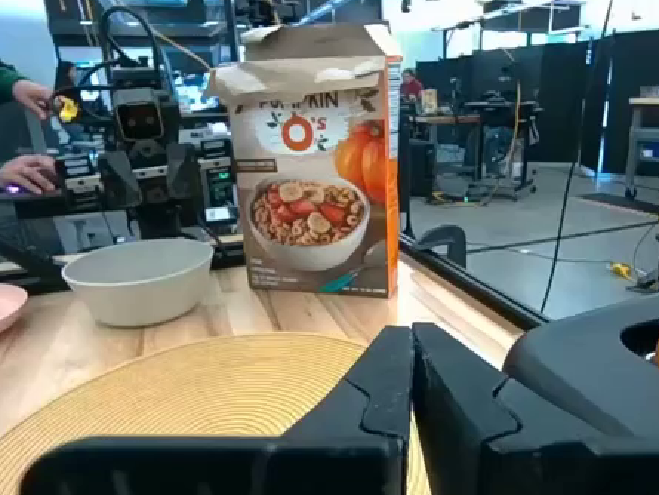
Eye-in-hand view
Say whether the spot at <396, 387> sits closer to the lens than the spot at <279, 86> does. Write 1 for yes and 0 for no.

1

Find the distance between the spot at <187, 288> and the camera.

roughly 0.57 m

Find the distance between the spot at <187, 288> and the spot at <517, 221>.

roughly 3.90 m

